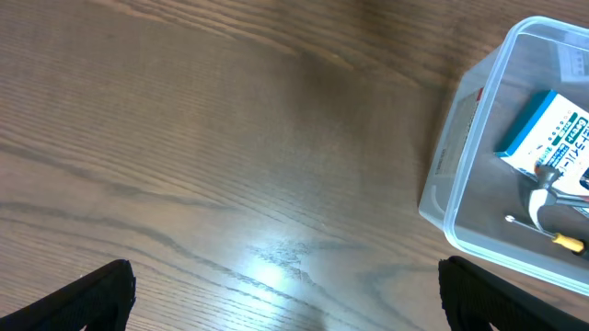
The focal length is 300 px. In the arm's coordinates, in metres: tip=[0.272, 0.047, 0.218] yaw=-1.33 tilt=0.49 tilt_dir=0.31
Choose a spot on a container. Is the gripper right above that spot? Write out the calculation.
Container: at (477, 189)
Where the gripper would land: (303, 204)
Offset right in the picture ≈ 0.184 m
Offset up in the picture ≈ 0.018 m
Picture right, in the arm's axes = (cos(yaw), sin(yaw)) = (cos(-1.33), sin(-1.33)) = (0.238, -0.971)
Picture up, in the arm's axes = (-sin(yaw), cos(yaw)) = (0.971, 0.238)
Move = offset right × picture right + offset up × picture up = 0.184 × (0.238, -0.971) + 0.018 × (0.971, 0.238) = (0.061, -0.174) m
Target = tip + move = (0.272, 0.047) + (0.061, -0.174) = (0.333, -0.127) m
Distance to move = √(0.061² + (-0.174)²) = 0.184 m
Lined up (within 0.02 m)? 0.184 ≥ 0.02, so no
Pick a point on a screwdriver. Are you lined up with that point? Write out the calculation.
Screwdriver: at (563, 242)
Where the gripper would land: (303, 204)
Offset right in the picture ≈ 0.265 m
Offset up in the picture ≈ -0.034 m
Picture right, in the arm's axes = (cos(yaw), sin(yaw)) = (cos(-1.33), sin(-1.33)) = (0.238, -0.971)
Picture up, in the arm's axes = (-sin(yaw), cos(yaw)) = (0.971, 0.238)
Move = offset right × picture right + offset up × picture up = 0.265 × (0.238, -0.971) + (-0.034) × (0.971, 0.238) = (0.030, -0.265) m
Target = tip + move = (0.272, 0.047) + (0.030, -0.265) = (0.302, -0.218) m
Distance to move = √(0.030² + (-0.265)²) = 0.267 m
Lined up (within 0.02 m)? 0.267 ≥ 0.02, so no
